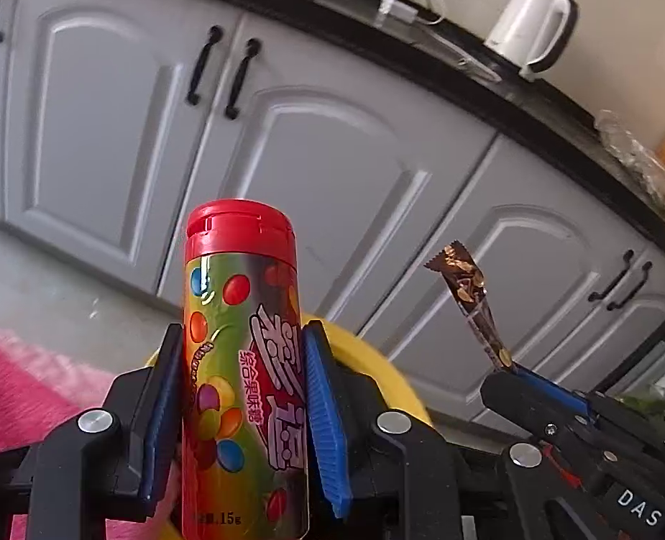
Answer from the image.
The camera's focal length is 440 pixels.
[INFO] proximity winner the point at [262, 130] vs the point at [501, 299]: the point at [262, 130]
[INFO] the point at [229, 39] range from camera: 0.539 m
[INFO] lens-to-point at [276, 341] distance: 0.106 m
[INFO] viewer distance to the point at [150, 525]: 0.196 m
